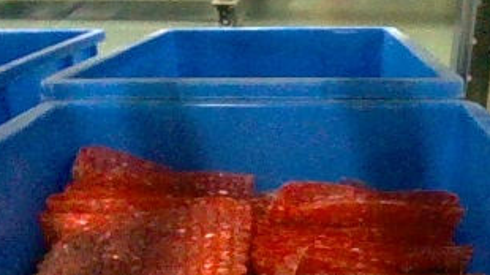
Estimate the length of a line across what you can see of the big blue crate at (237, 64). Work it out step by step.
True span ≈ 34.2 cm
Opposite edges: (84, 64), (440, 64)
Span in the image = 440 - 84 = 356 px
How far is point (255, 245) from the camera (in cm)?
42.1
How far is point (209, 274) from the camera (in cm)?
37.7
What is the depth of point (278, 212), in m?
0.43
